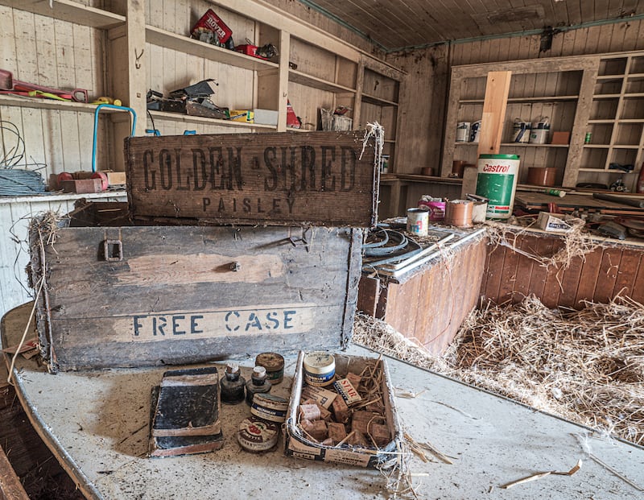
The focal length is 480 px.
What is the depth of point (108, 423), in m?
0.824
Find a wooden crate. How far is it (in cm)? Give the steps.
Position in the image: (187, 290)
Edge pixels: (37, 290), (356, 287)
Size in pixels = sqrt((356 - 37)^2 + (290 - 287)^2) = 319 px
Real size: about 63.5 cm
Distance from the camera = focal length * real size / size in pixels = 480 * 63.5 / 319 = 95.5 cm
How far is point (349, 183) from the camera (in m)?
0.889
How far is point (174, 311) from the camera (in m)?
0.962
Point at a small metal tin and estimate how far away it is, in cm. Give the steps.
Position in the image: (257, 434)
Edge pixels: (237, 433), (278, 435)
Size in pixels = sqrt((278 - 237)^2 + (435 - 433)^2) = 41 px
Real size: about 6.8 cm
Distance from the camera = focal length * real size / size in pixels = 480 * 6.8 / 41 = 79.6 cm
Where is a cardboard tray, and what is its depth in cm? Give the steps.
Position in the image: (344, 450)
Edge pixels: (287, 413), (402, 435)
Size in pixels = sqrt((402 - 287)^2 + (435 - 413)^2) = 117 px
Real size: about 18.3 cm
Distance from the camera = focal length * real size / size in pixels = 480 * 18.3 / 117 = 75.1 cm
